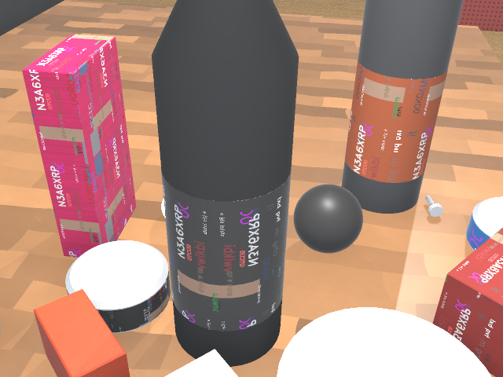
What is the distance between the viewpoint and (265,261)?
369 mm

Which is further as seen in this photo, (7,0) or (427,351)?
(7,0)

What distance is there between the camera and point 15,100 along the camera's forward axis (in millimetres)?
814

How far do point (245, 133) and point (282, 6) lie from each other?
141.76 inches

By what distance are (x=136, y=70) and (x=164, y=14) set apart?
342mm

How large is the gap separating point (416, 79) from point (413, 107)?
28 mm

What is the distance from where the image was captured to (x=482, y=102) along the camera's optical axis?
84.0 centimetres

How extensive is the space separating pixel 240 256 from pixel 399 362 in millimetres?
163

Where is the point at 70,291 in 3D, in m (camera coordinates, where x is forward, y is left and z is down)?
(0.435, 0.146, 0.083)

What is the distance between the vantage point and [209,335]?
399mm

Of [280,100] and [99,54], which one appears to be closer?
[280,100]

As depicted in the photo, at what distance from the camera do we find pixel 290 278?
1.638 feet

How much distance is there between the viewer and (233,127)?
0.303 metres

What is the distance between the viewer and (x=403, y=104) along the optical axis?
517 millimetres

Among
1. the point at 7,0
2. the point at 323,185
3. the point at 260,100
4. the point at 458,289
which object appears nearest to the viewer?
the point at 260,100

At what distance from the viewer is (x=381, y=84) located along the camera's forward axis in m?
0.515

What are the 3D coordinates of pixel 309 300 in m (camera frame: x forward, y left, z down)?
(0.476, -0.051, 0.099)
